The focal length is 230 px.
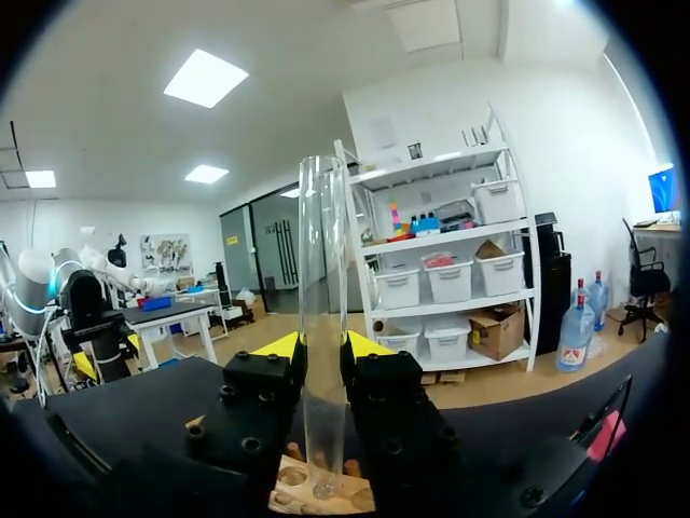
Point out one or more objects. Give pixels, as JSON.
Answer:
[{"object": "clear glass test tube", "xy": [321, 239]}, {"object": "wooden rack", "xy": [325, 500]}]

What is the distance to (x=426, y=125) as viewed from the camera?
1578 millimetres

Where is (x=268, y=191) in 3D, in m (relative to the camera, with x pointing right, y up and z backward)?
(-1.154, 1.107, -4.053)

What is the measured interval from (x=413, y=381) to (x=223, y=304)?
3.941 meters

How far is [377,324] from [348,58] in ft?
7.214

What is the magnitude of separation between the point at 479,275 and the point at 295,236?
302.9 centimetres

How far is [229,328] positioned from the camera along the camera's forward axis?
330.1 cm

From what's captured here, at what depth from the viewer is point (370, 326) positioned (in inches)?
56.41

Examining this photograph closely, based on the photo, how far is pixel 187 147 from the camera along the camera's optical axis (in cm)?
245.8

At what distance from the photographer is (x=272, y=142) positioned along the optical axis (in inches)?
115.18

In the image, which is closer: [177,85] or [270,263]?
[177,85]

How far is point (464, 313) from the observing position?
4.489 ft

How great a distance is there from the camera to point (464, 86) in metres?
1.374

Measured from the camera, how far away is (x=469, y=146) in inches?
44.46

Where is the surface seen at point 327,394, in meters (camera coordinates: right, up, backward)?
(-0.002, -0.062, -0.085)

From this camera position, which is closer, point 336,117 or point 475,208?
point 475,208

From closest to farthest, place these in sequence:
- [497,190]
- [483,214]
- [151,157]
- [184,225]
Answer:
1. [497,190]
2. [483,214]
3. [151,157]
4. [184,225]

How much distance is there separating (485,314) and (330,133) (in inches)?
110.72
